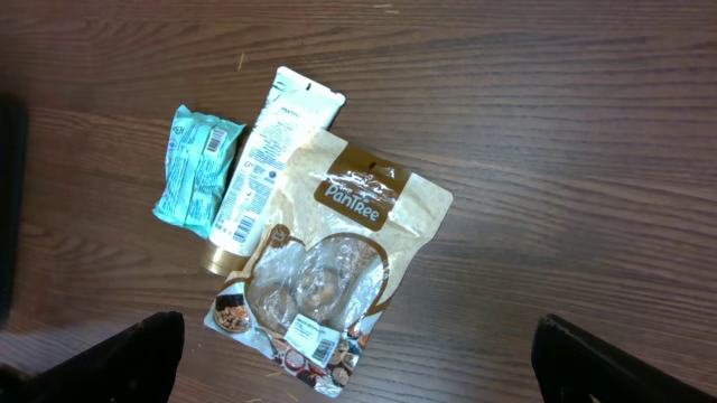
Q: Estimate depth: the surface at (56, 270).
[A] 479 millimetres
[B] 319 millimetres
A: A
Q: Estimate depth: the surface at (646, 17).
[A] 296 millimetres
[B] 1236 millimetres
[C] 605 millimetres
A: A
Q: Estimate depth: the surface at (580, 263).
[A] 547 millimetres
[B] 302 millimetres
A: B
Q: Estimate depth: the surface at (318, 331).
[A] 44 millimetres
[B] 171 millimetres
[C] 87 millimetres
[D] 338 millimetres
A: D
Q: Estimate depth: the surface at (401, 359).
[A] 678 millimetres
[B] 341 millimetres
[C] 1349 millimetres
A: B
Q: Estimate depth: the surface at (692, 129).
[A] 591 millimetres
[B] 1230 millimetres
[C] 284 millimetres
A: C
